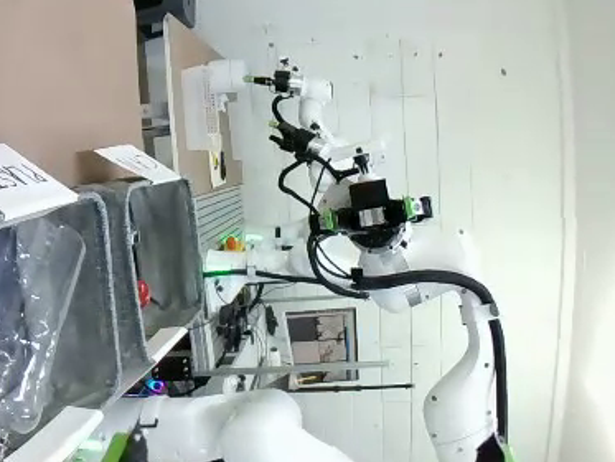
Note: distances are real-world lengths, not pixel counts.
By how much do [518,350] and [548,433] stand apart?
0.61 meters

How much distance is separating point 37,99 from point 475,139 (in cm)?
297.6

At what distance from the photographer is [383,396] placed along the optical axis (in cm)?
343.2

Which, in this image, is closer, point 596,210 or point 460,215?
point 596,210

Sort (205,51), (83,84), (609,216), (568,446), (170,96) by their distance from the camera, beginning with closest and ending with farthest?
(83,84), (170,96), (205,51), (609,216), (568,446)

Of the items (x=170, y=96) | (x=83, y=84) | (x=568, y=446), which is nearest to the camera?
(x=83, y=84)

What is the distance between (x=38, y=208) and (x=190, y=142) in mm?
1507

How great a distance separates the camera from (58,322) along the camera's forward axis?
1.947ft

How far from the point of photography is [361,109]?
336.0 cm

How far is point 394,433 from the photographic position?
3.46 m

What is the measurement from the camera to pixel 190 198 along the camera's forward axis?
3.046 ft

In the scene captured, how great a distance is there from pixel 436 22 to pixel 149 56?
2027mm

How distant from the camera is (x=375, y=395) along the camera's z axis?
343.3cm

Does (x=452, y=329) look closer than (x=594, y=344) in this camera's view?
No

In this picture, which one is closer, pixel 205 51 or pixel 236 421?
pixel 236 421

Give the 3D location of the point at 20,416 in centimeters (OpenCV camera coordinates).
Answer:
(-25.4, 16.0, 46.9)

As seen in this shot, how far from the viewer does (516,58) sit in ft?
10.57

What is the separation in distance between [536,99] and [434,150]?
26.85 inches

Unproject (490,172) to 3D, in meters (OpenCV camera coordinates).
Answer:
(1.047, -0.350, 3.321)

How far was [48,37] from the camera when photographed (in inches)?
26.67

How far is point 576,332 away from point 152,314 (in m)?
2.95

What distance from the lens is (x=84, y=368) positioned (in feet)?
2.01

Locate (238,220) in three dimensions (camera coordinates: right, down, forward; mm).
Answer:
(-298, -49, 2582)
